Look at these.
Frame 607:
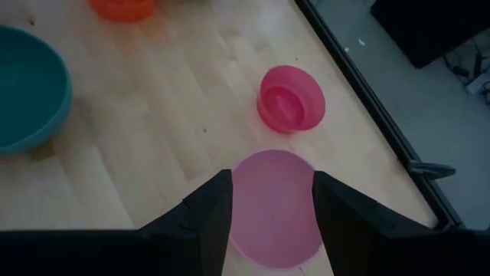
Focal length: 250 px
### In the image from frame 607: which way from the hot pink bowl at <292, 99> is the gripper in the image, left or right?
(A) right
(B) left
(B)

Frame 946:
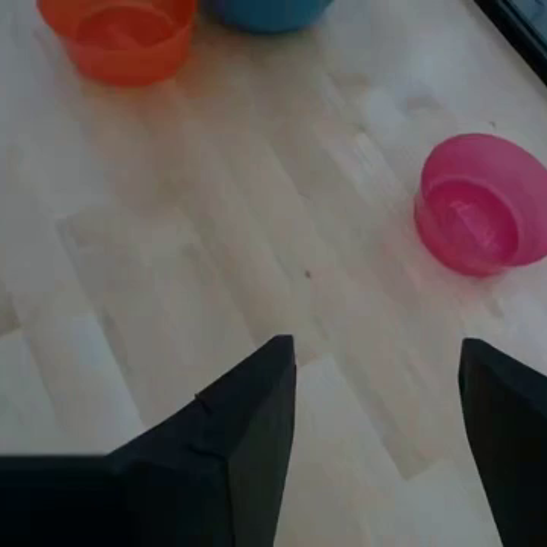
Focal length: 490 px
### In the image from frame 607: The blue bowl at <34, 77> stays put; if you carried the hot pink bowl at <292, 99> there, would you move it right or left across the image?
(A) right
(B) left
(B)

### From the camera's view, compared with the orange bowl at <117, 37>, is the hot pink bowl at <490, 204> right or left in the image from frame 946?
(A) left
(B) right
(B)

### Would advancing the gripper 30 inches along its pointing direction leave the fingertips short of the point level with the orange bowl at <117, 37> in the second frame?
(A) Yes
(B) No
(B)

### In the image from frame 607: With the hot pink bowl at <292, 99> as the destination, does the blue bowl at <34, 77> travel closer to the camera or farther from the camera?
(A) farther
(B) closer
(A)

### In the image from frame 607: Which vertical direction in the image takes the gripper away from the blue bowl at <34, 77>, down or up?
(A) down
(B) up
(A)

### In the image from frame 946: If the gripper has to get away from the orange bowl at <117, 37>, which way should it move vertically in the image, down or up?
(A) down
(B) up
(A)

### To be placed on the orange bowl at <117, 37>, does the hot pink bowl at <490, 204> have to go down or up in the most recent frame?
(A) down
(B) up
(B)

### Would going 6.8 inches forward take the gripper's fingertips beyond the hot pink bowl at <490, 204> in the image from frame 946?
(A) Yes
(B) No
(B)

